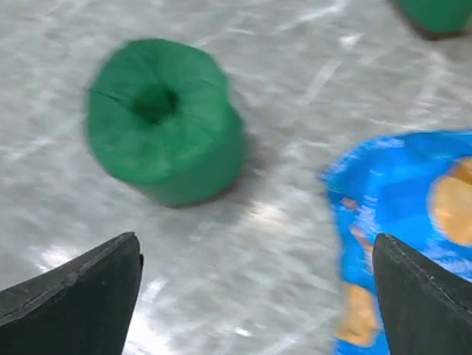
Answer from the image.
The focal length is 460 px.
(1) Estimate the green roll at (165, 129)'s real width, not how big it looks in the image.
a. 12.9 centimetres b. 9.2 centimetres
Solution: a
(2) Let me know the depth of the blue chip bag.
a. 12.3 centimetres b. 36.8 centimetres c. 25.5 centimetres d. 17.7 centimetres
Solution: b
